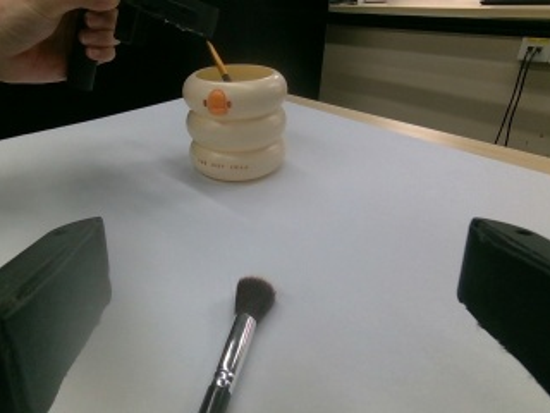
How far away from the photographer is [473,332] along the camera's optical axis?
0.221 metres

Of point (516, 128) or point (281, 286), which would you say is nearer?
point (281, 286)

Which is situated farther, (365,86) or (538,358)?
(365,86)

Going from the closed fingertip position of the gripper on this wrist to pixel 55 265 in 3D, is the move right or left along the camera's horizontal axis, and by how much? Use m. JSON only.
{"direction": "left", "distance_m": 0.041}

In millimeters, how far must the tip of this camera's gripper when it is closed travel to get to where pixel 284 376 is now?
117

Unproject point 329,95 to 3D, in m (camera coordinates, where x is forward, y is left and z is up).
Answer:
(1.828, -0.260, 0.537)

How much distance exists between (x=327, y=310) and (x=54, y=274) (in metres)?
0.192

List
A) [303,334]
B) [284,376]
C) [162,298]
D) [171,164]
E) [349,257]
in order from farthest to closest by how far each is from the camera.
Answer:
[171,164] > [349,257] > [162,298] > [303,334] > [284,376]

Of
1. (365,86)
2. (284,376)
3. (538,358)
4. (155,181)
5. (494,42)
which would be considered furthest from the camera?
(365,86)

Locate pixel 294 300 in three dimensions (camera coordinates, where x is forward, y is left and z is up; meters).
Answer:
(0.241, -0.012, -0.060)

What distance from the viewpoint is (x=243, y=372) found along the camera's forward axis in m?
0.198

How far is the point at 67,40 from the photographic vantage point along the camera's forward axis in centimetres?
32.7

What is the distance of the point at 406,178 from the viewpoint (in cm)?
38.6

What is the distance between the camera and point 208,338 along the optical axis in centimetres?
21.5

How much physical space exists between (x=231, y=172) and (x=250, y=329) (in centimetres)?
18.7

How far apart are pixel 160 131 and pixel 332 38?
4.665 feet

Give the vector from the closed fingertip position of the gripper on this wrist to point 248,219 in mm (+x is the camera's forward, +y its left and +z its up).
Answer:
(209, 25, -5)

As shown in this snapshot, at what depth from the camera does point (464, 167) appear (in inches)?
16.00

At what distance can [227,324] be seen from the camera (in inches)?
8.83

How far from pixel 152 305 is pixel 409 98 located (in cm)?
156.3

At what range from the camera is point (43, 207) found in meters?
0.338

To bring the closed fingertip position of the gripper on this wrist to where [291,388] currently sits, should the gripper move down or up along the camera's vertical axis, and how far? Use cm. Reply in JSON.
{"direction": "down", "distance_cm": 8.6}

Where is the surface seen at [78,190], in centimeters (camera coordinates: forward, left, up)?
(36.6, 20.0, 1.7)

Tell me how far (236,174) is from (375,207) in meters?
0.134

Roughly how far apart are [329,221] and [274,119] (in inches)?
4.53

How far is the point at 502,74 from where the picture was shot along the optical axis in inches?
52.25
